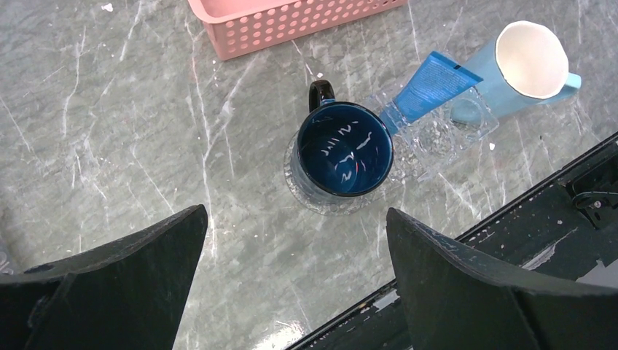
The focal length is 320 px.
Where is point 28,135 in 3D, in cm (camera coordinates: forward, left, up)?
(32.2, 29.0, 4.3)

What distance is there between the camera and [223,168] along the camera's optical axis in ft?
1.146

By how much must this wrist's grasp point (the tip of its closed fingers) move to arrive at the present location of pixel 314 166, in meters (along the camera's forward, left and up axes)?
(0.203, -0.013, 0.029)

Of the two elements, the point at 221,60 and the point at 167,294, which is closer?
the point at 167,294

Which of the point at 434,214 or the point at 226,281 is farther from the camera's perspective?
the point at 434,214

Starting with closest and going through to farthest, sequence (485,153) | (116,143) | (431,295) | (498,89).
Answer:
(431,295), (498,89), (116,143), (485,153)

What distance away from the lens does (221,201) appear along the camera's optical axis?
1.122 ft

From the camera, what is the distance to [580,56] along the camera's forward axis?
1.541 feet

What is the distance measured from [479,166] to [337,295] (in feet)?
0.805

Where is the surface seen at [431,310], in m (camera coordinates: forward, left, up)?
(0.096, -0.038, -0.041)

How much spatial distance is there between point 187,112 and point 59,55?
0.498ft

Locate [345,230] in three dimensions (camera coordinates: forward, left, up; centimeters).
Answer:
(35.9, -4.3, -6.1)

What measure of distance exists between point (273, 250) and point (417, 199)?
7.14 inches

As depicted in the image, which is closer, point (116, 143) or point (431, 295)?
point (431, 295)

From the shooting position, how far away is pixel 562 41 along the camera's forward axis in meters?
0.470

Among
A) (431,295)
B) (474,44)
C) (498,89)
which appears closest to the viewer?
(431,295)

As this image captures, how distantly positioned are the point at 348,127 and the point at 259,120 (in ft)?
0.358

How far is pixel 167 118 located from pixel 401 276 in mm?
316

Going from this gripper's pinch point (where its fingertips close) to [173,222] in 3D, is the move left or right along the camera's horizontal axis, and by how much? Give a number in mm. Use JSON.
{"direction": "left", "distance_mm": 44}

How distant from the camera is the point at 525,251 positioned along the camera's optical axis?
38.9 centimetres

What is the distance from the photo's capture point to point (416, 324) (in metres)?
0.108

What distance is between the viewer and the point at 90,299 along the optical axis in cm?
7.1

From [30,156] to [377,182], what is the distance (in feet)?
1.146

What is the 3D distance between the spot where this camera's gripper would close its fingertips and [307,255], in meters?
0.209

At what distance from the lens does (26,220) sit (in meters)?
0.307

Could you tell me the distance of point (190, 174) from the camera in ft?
1.122

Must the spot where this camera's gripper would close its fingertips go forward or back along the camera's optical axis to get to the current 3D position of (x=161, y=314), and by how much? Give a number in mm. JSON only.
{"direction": "back", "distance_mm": 44}
